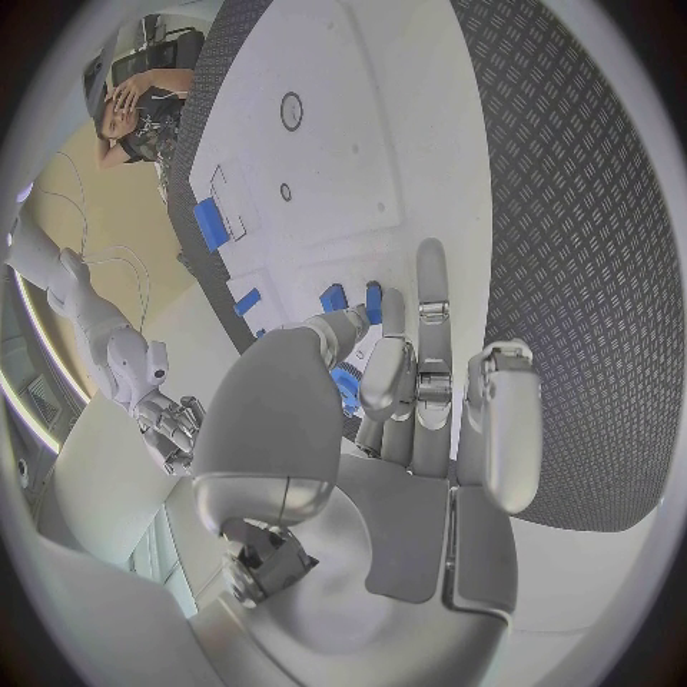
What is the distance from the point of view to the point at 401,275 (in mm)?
120

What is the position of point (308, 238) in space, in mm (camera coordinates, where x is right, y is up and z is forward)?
(-30, 69, 144)

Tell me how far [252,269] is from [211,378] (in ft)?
4.762

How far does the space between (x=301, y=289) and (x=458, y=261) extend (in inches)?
5.89

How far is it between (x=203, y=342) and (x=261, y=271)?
1.486 meters

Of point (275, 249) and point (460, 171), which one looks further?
point (275, 249)

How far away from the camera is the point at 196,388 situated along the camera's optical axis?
122.3cm

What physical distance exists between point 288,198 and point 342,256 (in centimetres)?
5.8

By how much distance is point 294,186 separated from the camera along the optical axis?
122mm

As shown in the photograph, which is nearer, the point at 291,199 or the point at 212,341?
the point at 291,199

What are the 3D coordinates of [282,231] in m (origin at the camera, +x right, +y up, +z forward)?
(-0.058, 0.084, 0.161)

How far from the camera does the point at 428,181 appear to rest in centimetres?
8.0

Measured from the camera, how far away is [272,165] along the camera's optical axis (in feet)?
0.398

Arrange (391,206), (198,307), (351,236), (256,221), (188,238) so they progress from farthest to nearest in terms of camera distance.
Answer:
(198,307)
(188,238)
(256,221)
(351,236)
(391,206)

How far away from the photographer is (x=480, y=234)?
0.080 meters

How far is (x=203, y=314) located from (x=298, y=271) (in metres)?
1.561

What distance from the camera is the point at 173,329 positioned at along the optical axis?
3.712 ft

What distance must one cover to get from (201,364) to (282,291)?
151.2 cm

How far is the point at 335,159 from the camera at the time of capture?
3.73 inches

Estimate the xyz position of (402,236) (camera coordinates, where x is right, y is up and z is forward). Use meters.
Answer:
(0.034, 0.052, 0.106)

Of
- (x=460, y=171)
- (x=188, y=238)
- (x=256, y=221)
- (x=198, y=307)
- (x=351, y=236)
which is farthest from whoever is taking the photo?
(x=198, y=307)

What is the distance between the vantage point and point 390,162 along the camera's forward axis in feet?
0.270

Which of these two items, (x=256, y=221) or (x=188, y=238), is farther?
(x=188, y=238)
